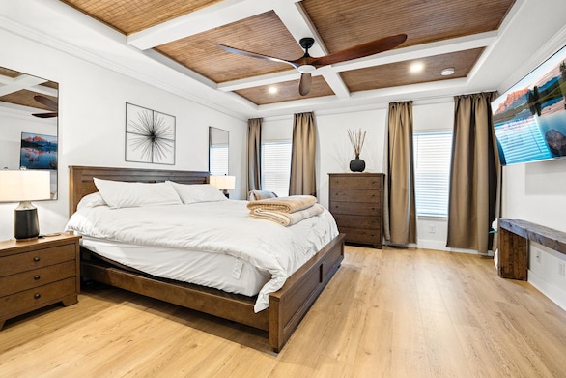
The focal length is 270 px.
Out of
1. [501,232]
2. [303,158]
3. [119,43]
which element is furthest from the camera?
[303,158]

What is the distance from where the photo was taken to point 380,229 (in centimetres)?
469

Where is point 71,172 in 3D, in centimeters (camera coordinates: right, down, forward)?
(-229, -18, 281)

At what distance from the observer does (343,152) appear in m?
5.40

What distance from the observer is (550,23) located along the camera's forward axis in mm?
2468

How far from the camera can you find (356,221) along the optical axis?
4843 mm

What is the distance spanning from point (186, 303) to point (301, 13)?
2668mm

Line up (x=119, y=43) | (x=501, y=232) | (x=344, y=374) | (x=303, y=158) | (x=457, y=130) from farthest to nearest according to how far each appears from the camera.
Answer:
(x=303, y=158), (x=457, y=130), (x=501, y=232), (x=119, y=43), (x=344, y=374)

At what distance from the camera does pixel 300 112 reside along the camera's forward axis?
5.56 metres

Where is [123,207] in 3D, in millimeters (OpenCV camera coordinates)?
(-1776, 202, 2899)

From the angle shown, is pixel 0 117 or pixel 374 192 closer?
pixel 0 117

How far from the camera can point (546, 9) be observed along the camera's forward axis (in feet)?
7.42

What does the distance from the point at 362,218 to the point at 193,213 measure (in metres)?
3.16

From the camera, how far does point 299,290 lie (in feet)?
6.93

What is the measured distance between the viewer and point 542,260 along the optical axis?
3.01 m

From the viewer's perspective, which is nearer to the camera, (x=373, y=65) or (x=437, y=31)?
(x=437, y=31)

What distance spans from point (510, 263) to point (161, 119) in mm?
4981

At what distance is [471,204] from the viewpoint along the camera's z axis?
14.7ft

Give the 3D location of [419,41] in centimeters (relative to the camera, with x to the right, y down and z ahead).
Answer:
(152, -165, 304)

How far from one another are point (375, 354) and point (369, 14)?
2.85 metres

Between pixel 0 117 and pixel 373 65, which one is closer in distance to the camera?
pixel 0 117

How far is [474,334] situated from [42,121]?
14.0 feet

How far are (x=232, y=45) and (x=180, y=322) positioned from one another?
9.71 ft
